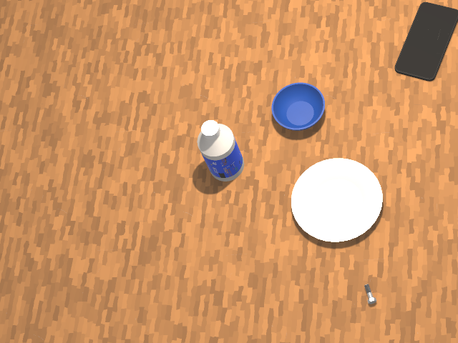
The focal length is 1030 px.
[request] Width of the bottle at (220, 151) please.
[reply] approximately 0.06 metres
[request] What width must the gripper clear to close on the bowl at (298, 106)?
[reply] approximately 0.09 metres
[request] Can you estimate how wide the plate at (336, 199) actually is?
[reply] approximately 0.16 metres
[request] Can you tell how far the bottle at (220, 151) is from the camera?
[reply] approximately 1.74 metres
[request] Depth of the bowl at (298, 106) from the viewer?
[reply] approximately 1.87 metres
